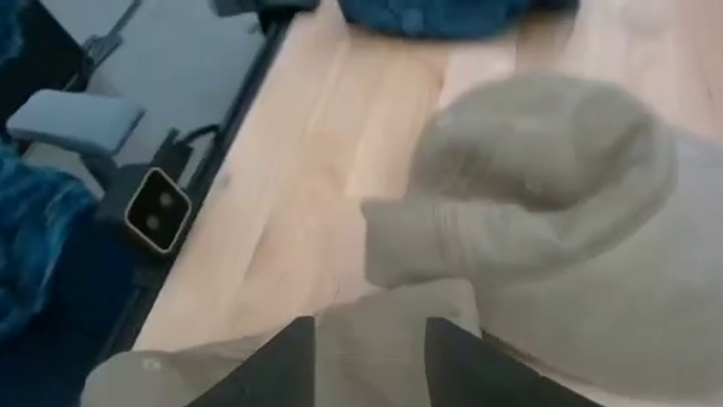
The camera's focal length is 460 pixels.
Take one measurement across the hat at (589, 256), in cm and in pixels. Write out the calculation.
Actual span ≈ 12.1 cm
Edges: (541, 360), (655, 117)
Apparent span = √((655 - 541)² + (360 - 117)²) = 268 px
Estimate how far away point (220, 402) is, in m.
0.07
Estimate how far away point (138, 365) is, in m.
0.21
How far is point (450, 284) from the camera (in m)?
0.20
